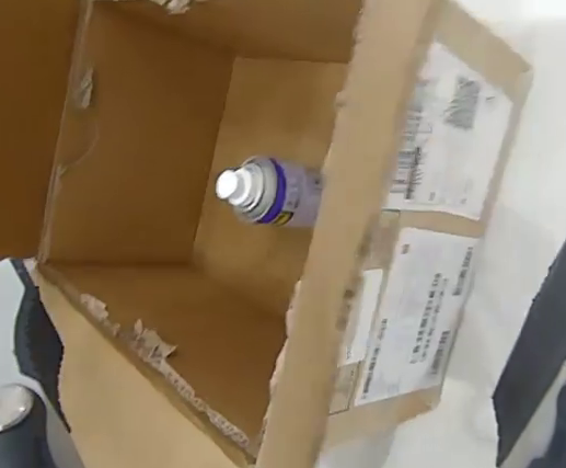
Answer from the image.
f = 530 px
[INFO] depth of pixel 556,180: 304 mm.
[INFO] which nearer pixel 152,383 vs pixel 84,181: Pixel 152,383.
[INFO] pixel 197,26 camera distance: 417 mm.
[INFO] farther item, pixel 276,220 vs pixel 449,117: Pixel 276,220.
